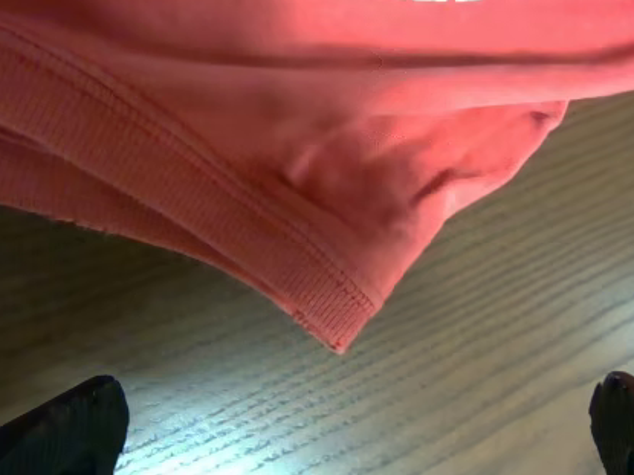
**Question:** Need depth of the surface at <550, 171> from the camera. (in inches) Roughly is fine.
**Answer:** Maybe 7 in.

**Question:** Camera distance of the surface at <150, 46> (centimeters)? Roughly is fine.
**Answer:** I'd say 12 cm.

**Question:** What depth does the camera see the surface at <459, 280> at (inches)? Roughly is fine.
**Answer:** It's about 6 in away.

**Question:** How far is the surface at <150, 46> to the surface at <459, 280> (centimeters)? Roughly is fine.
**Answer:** 11 cm or so.

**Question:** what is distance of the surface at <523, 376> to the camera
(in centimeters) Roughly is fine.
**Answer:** Maybe 17 cm.

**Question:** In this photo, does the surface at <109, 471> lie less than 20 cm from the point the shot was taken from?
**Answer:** Yes.

